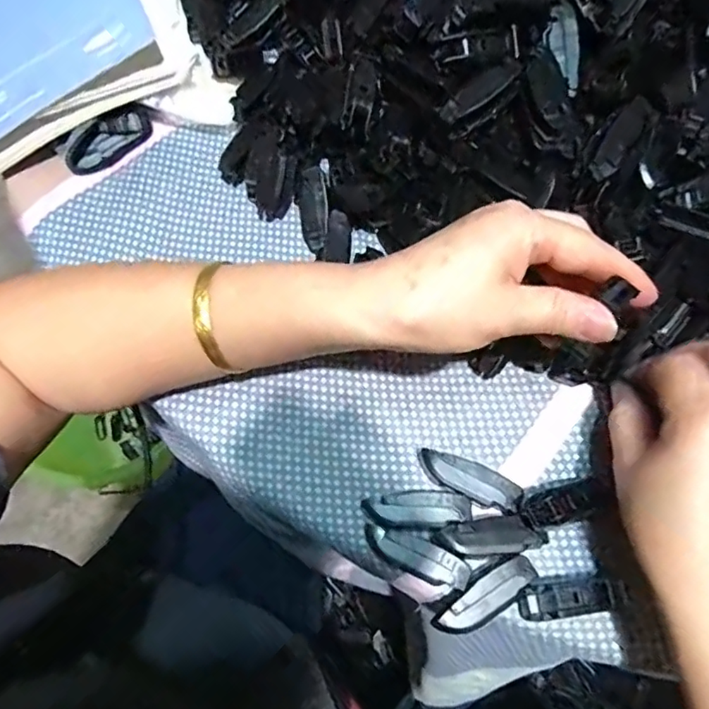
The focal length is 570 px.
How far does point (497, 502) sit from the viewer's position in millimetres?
289

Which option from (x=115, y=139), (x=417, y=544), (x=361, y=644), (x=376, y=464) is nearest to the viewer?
(x=417, y=544)

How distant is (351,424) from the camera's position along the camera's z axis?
319mm

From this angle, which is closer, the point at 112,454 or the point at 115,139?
the point at 115,139

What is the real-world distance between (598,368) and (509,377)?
4.8 centimetres

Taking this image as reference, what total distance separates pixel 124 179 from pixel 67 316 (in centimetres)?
14.3

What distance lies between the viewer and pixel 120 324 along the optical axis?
0.906ft

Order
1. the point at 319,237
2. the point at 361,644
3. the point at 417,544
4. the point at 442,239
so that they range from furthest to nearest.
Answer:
the point at 361,644 > the point at 319,237 > the point at 417,544 > the point at 442,239

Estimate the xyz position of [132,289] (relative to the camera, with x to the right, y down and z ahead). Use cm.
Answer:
(-10.8, -3.2, 27.6)

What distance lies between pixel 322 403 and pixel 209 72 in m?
0.243

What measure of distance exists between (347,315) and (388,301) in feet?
0.059

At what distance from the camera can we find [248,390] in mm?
323

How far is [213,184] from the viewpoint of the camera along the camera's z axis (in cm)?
37.7

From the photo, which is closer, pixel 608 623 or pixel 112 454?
pixel 608 623

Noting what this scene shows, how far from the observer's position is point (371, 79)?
1.085 feet

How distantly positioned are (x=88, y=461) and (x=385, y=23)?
697mm

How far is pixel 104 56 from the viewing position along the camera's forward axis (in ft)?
1.121

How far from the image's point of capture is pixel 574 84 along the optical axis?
0.300 metres

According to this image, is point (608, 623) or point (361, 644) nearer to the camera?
point (608, 623)

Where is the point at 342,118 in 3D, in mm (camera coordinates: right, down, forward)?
(-7, -139, 334)

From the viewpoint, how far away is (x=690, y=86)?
0.273 m

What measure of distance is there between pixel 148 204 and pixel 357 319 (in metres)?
0.210

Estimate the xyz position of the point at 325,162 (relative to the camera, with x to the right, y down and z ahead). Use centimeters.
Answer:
(-1.7, -11.5, 33.7)
